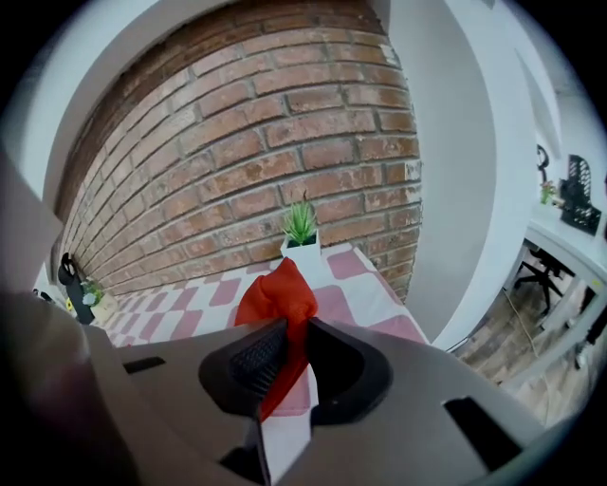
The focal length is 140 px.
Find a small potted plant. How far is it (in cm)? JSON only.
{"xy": [304, 258], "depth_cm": 25.1}
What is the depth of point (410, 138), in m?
0.239
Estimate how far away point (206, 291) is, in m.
0.308
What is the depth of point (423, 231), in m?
0.331
